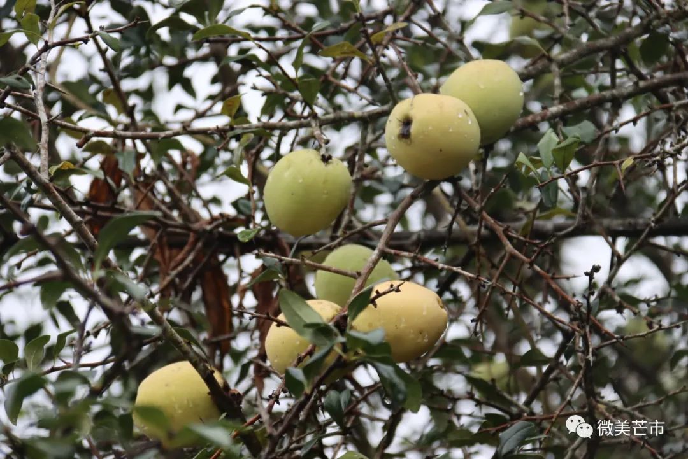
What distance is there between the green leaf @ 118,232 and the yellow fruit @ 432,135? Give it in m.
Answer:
Around 0.291 metres.
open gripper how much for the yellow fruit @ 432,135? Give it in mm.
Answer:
About 69 millimetres.
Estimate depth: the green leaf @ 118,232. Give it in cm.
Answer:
It's about 71.9 centimetres away.
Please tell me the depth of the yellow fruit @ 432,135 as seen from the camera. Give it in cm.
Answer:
Looks like 89.8 centimetres.
